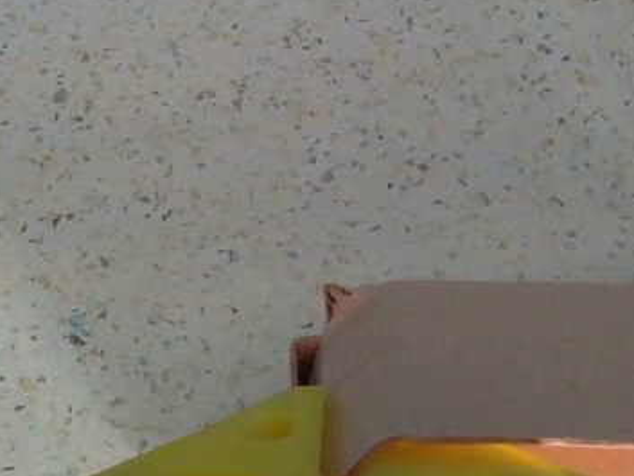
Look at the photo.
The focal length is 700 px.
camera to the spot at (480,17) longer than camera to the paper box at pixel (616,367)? yes
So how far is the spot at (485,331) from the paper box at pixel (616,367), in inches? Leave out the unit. 0.7
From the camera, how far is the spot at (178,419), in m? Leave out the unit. 0.193
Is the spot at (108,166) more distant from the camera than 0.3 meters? no
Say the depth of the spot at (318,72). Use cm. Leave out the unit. 21.8
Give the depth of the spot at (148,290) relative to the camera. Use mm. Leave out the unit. 200
